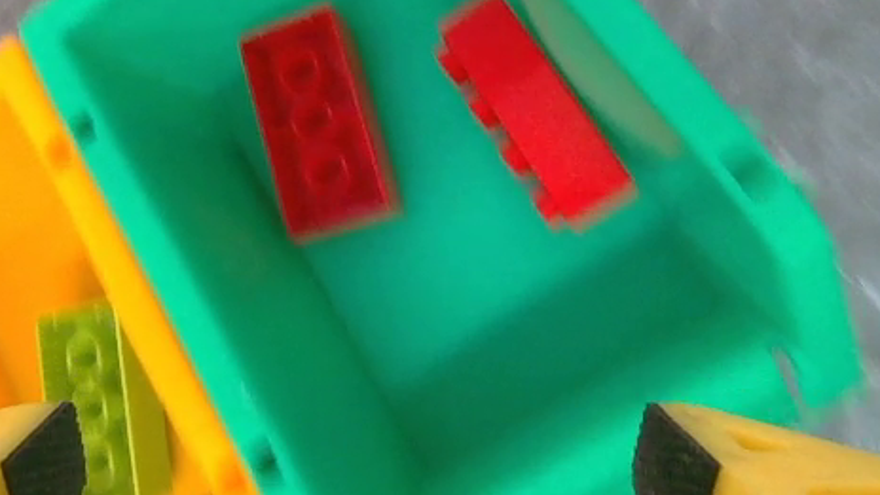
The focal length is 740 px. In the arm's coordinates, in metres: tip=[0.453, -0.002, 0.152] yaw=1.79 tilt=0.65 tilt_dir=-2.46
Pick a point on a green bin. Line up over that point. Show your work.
Green bin: at (499, 317)
Where the gripper would land: (501, 328)
Error right in the picture ≈ 0.000 m
Error up in the picture ≈ 0.003 m
Picture right, in the arm's axes = (cos(yaw), sin(yaw)) = (cos(1.79), sin(1.79)) = (-0.217, 0.976)
Picture up, in the arm's axes = (-sin(yaw), cos(yaw)) = (-0.976, -0.217)
Move = error right × picture right + error up × picture up = 0.000 × (-0.217, 0.976) + 0.003 × (-0.976, -0.217) = (-0.003, -0.001) m
Target = tip + move = (0.453, -0.002) + (-0.003, -0.001) = (0.450, -0.003) m
Distance to move = √((-0.003)² + (-0.001)²) = 0.003 m
Lined up before the move (within 0.02 m)? 0.003 < 0.02, so yes
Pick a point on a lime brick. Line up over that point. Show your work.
Lime brick: at (101, 403)
Where the gripper would land: (501, 328)
Error right in the picture ≈ -0.122 m
Error up in the picture ≈ -0.024 m
Picture right, in the arm's axes = (cos(yaw), sin(yaw)) = (cos(1.79), sin(1.79)) = (-0.217, 0.976)
Picture up, in the arm's axes = (-sin(yaw), cos(yaw)) = (-0.976, -0.217)
Move = error right × picture right + error up × picture up = -0.122 × (-0.217, 0.976) + (-0.024) × (-0.976, -0.217) = (0.050, -0.114) m
Target = tip + move = (0.453, -0.002) + (0.050, -0.114) = (0.503, -0.116) m
Distance to move = √(0.050² + (-0.114)²) = 0.124 m
Lined up before the move (within 0.02 m)? 0.124 ≥ 0.02, so no
